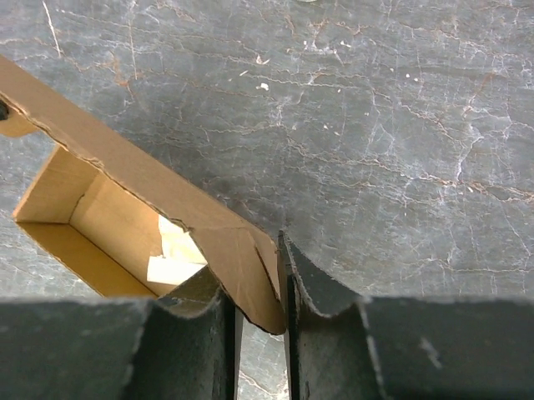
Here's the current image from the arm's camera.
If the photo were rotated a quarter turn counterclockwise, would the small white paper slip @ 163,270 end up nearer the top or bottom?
bottom
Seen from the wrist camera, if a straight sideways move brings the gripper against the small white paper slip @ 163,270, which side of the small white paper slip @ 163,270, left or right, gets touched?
right
